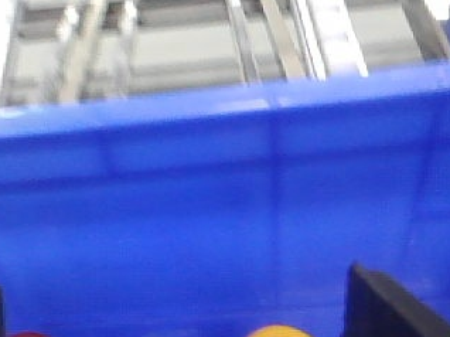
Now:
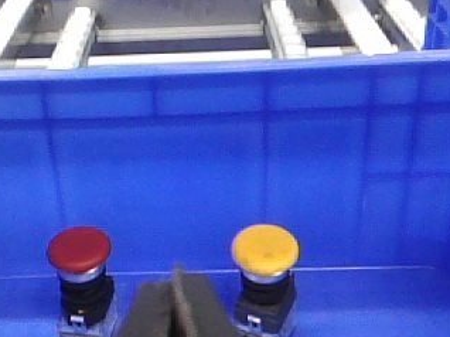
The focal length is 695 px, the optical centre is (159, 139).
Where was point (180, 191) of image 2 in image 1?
[159, 247]
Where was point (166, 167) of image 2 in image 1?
[136, 225]
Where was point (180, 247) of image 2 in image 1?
[164, 296]
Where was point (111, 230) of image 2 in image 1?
[71, 287]
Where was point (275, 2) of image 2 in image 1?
out of view
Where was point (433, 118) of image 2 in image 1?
out of view
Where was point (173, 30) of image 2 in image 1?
out of view
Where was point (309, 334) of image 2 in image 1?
out of view
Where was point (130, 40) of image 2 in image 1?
out of view
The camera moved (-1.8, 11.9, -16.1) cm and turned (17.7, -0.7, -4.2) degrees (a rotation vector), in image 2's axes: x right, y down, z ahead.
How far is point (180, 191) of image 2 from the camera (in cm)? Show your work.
Same point in image 1: (159, 247)
Lens distortion: small
Corrected for the turn = (159, 247) rotated by (-17.7, 0.7, 4.2) degrees = (151, 486)
Disparity in y = 486 - 191 = 295 px
Pixels from centre = 486 - 139 = 347 px
Depth = (focal length * move down - pixels from centre * move ahead) / disparity = (695 * 11.9 - 347 * (-16.1)) / 295 = (8270.5 - (-5586.7)) / 295 = 13857.2 / 295 = 47.0 cm
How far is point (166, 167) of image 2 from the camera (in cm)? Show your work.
Same point in image 1: (136, 225)
Lens distortion: small
Corrected for the turn = (136, 225) rotated by (-17.7, 0.7, 4.2) degrees = (128, 457)
Disparity in y = 457 - 167 = 290 px
Pixels from centre = 457 - 139 = 318 px
Depth = (focal length * move down - pixels from centre * move ahead) / disparity = (695 * 11.9 - 318 * (-16.1)) / 290 = (8270.5 - (-5119.8)) / 290 = 13390.3 / 290 = 46.2 cm
